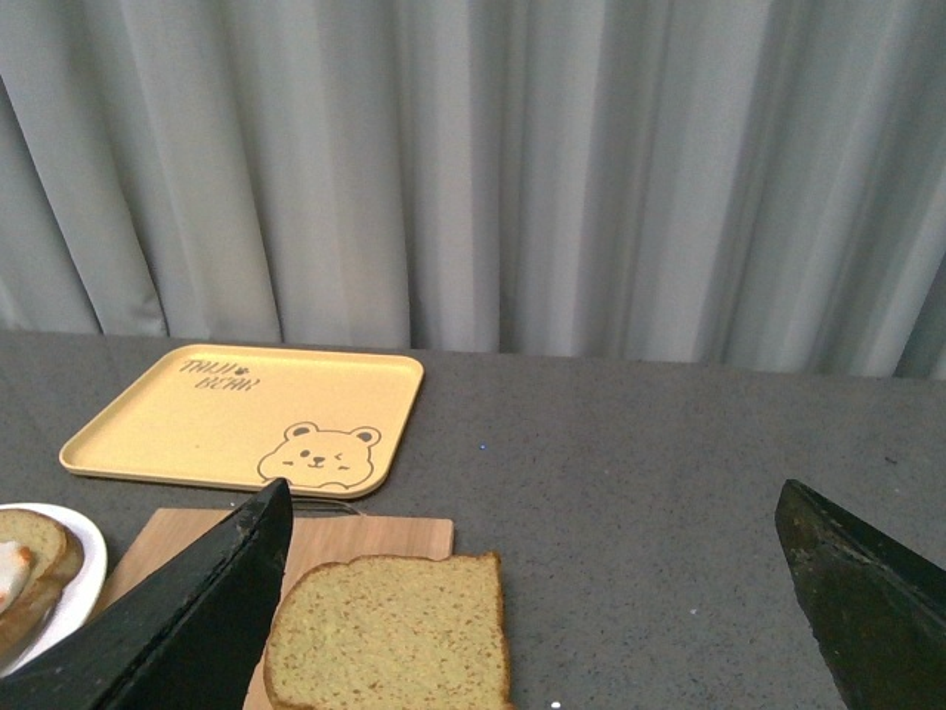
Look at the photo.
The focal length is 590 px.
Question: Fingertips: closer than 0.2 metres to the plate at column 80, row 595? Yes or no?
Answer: no

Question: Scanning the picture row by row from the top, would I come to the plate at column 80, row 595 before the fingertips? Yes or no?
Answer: no

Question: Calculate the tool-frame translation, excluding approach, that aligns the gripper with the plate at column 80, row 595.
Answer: left by 0.272 metres / down by 0.261 metres

